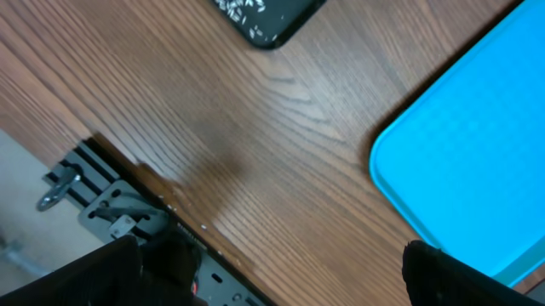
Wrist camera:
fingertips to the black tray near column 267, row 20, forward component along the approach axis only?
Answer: approximately 24.3 cm
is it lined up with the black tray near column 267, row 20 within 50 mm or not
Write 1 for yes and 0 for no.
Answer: 0
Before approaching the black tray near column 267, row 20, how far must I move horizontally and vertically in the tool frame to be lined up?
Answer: left: 0.6 cm, then up: 7.1 cm
